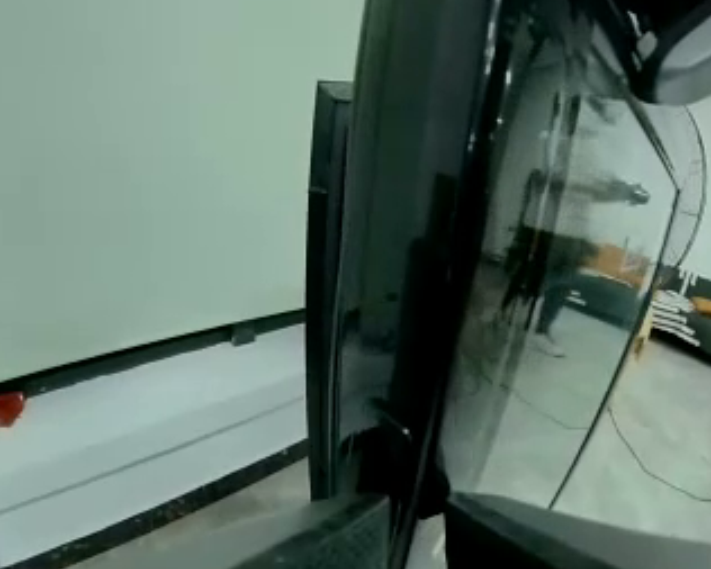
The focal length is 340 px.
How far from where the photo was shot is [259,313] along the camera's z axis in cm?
111.6

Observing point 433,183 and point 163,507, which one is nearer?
point 433,183

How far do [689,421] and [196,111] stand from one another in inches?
107.04

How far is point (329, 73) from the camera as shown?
101.1 cm

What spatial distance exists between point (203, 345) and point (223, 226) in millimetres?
420

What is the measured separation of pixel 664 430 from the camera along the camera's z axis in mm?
1270

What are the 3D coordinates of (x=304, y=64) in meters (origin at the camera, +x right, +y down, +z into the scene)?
(-0.167, -0.662, 0.956)

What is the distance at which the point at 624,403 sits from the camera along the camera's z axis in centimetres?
150.4

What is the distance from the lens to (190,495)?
89.2 cm

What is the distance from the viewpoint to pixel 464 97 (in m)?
0.074

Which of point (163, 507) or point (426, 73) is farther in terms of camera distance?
point (163, 507)

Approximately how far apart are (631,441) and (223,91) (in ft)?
7.077

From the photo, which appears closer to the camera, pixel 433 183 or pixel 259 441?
pixel 433 183

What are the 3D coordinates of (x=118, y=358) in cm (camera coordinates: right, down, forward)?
(-74.8, 21.2, 96.8)

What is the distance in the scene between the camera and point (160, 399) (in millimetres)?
879

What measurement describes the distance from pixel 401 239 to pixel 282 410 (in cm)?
106.0

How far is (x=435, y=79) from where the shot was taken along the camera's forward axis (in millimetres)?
76

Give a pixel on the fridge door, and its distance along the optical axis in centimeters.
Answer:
(466, 196), 7.8 centimeters
